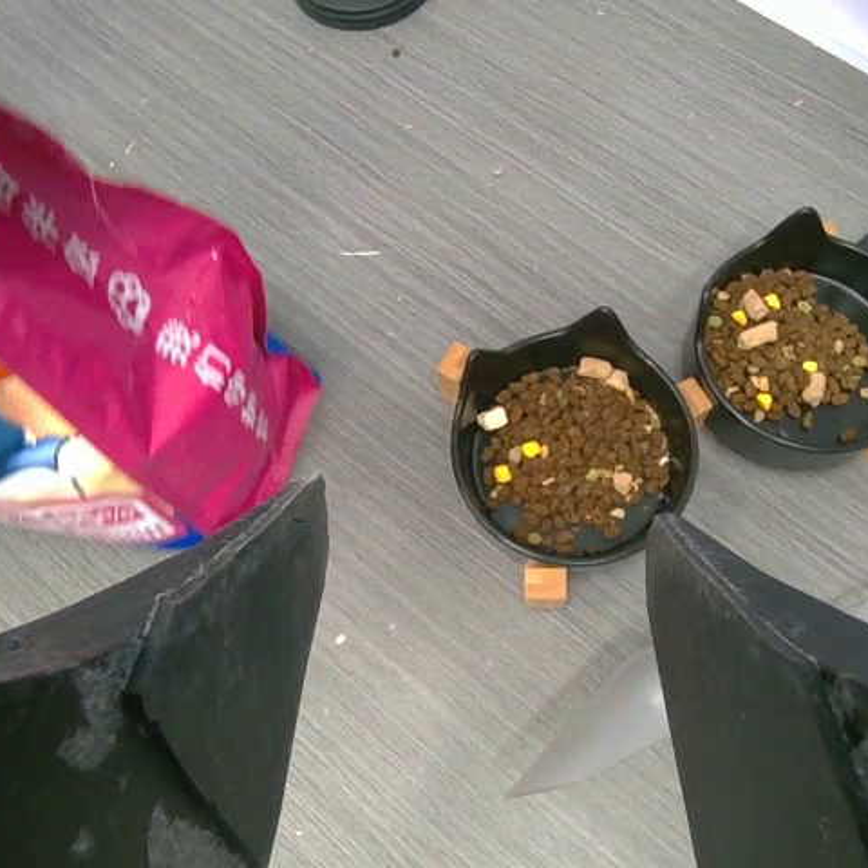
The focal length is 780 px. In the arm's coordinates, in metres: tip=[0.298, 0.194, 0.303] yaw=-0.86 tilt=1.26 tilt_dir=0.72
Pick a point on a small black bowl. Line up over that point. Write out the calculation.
Small black bowl: at (859, 284)
Where the gripper would land: (496, 666)
Gap right in the image ~ 0.209 m
Gap up in the image ~ 0.206 m
Image right, in the arm's axes = (cos(yaw), sin(yaw)) = (cos(-0.86), sin(-0.86)) = (0.652, -0.758)
Image up, in the arm's axes = (-sin(yaw), cos(yaw)) = (0.758, 0.652)
Move = gap right * image right + gap up * image up = 0.209 * (0.652, -0.758) + 0.206 * (0.758, 0.652) = (0.292, -0.024) m
Goal = tip + move = (0.298, 0.194) + (0.292, -0.024) = (0.590, 0.170) m
Length of the move = sqrt(0.292**2 + (-0.024)**2) = 0.293 m
Lined up before moving (within 0.02 m)? 0.293 >= 0.02, so no
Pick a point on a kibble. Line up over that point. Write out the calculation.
Kibble: at (577, 451)
Where the gripper would land: (496, 666)
Gap right in the image ~ 0.044 m
Gap up in the image ~ 0.106 m
Image right, in the arm's axes = (cos(yaw), sin(yaw)) = (cos(-0.86), sin(-0.86)) = (0.652, -0.758)
Image up, in the arm's axes = (-sin(yaw), cos(yaw)) = (0.758, 0.652)
Move = gap right * image right + gap up * image up = 0.044 * (0.652, -0.758) + 0.106 * (0.758, 0.652) = (0.109, 0.036) m
Goal = tip + move = (0.298, 0.194) + (0.109, 0.036) = (0.407, 0.230) m
Length of the move = sqrt(0.109**2 + 0.036**2) = 0.115 m
Lined up before moving (within 0.02 m)? 0.115 >= 0.02, so no
